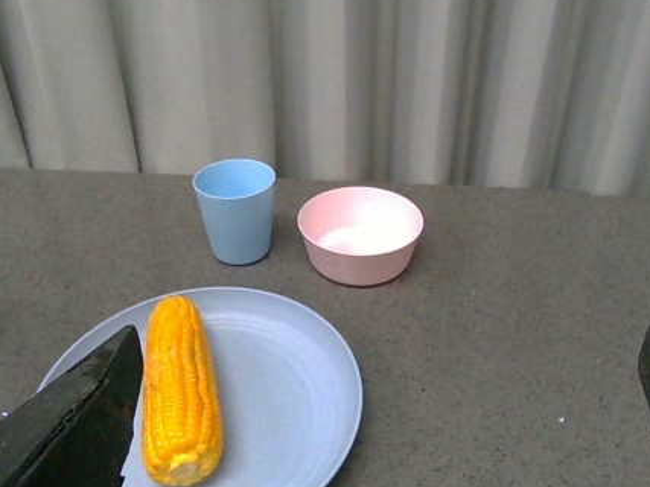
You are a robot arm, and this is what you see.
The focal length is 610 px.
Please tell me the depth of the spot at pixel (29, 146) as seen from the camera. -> 30 in
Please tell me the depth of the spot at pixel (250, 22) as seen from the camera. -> 26 in
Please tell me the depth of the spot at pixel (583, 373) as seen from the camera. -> 19 in
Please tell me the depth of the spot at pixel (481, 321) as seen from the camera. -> 21 in
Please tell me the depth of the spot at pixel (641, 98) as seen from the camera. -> 26 in
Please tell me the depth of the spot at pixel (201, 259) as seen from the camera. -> 24 in
